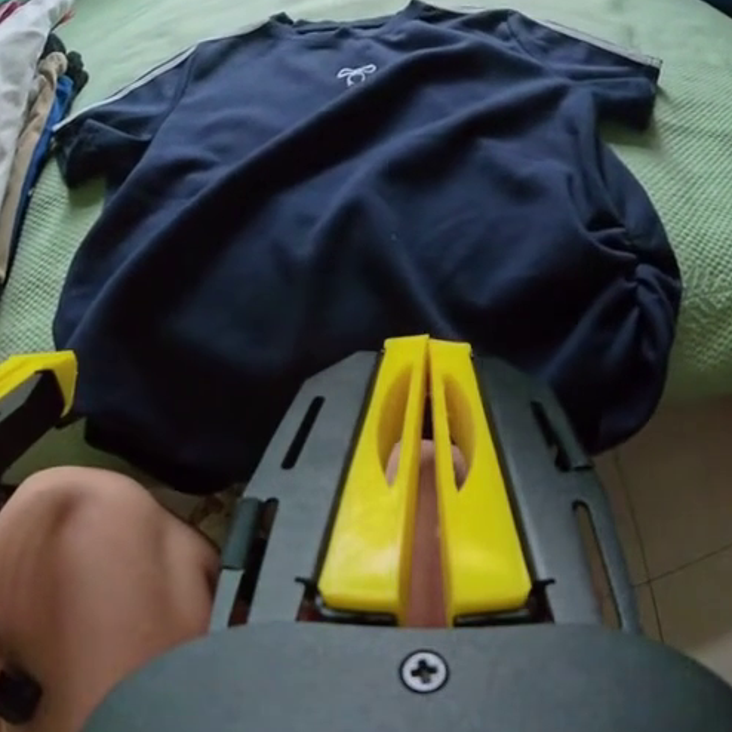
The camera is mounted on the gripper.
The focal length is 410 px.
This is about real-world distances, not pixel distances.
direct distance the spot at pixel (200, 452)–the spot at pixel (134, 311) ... 9.8 centimetres
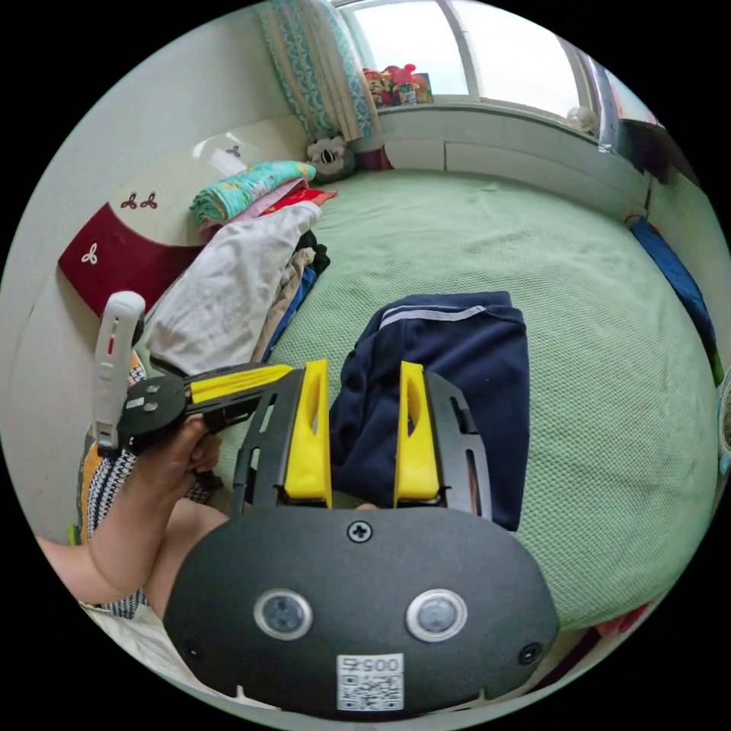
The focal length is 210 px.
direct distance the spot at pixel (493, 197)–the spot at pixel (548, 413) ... 80.6 centimetres
